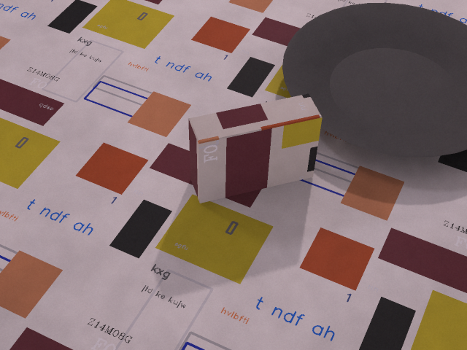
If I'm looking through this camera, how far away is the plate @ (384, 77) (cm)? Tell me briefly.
Roughly 62.3 centimeters.
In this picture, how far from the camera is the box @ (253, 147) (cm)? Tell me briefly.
Depth: 50.7 centimeters.
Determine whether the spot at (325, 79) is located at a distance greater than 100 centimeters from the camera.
no
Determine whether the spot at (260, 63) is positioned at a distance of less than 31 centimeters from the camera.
no
